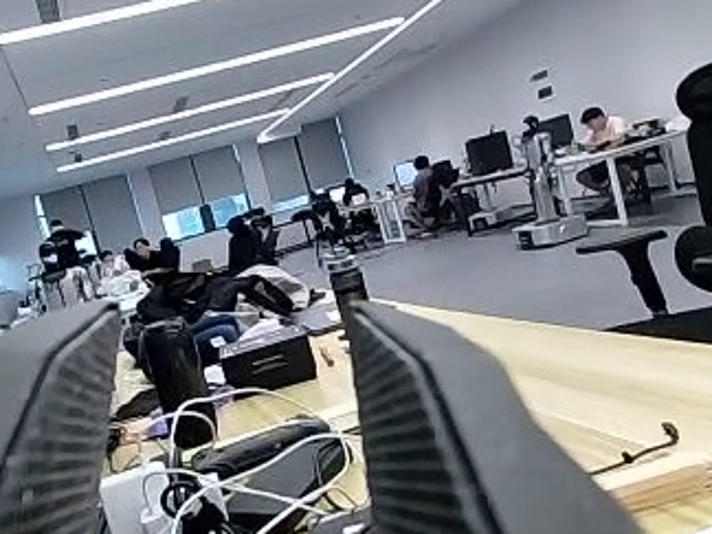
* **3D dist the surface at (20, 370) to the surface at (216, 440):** 1.08 metres
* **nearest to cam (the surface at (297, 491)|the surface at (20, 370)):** The surface at (20, 370)
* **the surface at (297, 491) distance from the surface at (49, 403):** 0.77 metres
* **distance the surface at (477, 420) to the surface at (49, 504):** 0.05 metres
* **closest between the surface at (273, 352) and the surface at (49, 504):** The surface at (49, 504)
